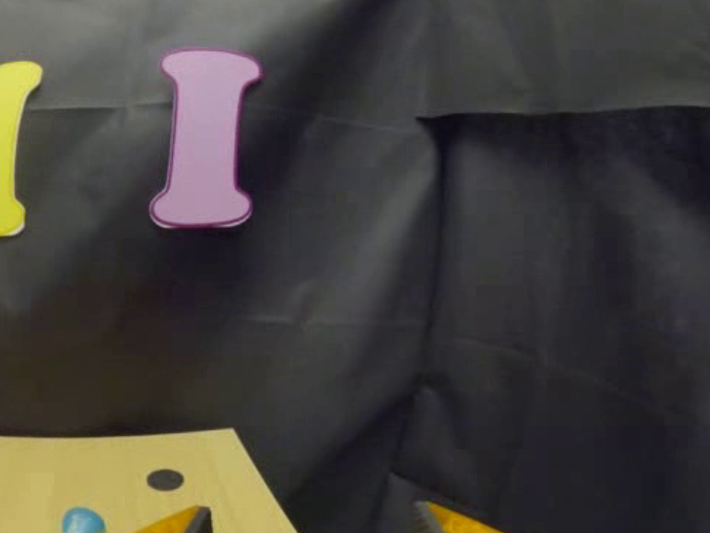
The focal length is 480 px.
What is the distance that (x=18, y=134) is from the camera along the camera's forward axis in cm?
59.4

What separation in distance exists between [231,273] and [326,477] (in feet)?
1.656

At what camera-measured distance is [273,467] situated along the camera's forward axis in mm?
828

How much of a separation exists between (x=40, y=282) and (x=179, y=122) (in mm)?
359

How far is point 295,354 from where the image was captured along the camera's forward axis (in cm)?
83.2

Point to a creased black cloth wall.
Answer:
[547, 281]

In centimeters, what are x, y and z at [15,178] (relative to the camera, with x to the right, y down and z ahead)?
(-51.0, -18.0, 60.0)

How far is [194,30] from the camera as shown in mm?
707

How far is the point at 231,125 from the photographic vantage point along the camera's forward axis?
74.5cm

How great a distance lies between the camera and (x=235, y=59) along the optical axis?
0.737 metres

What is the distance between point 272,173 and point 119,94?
29.9 cm

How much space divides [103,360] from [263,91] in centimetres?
57.3

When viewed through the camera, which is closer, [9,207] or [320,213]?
[9,207]

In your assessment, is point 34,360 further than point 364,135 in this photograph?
No

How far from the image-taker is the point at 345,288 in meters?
0.863

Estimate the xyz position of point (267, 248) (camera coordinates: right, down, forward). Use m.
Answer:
(-0.143, -0.036, 0.799)

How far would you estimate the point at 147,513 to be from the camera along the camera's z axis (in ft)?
1.654
